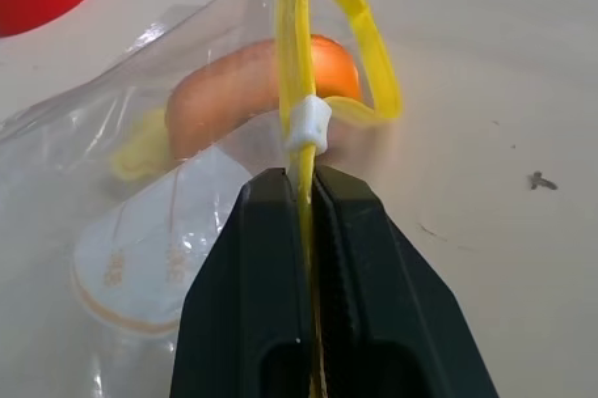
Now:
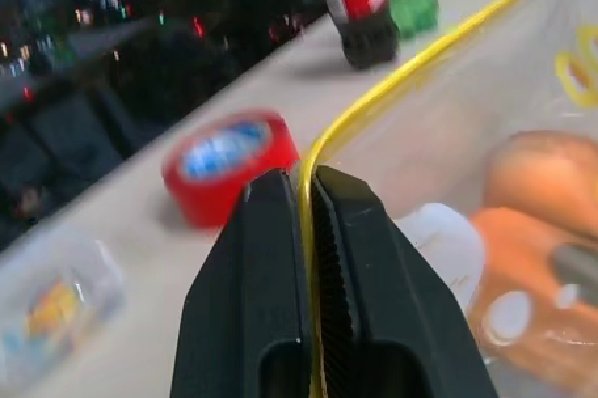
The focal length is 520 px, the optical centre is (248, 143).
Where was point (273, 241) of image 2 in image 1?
on the gripper
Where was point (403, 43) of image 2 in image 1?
out of view
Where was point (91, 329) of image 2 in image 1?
out of view
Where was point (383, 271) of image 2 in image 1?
on the gripper
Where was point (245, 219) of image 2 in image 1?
on the gripper
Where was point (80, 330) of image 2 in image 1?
out of view
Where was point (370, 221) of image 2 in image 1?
on the gripper
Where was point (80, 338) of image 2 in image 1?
out of view
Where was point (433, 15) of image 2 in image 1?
out of view
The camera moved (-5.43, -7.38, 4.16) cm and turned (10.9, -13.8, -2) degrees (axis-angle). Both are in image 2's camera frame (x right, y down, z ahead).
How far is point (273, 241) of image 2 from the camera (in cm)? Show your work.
Same point in image 1: it moves with the camera, so can't triangulate
Estimated depth ~ 7.2 cm
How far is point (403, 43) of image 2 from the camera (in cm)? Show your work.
Same point in image 1: out of view, so can't triangulate
Estimated depth ~ 53.8 cm
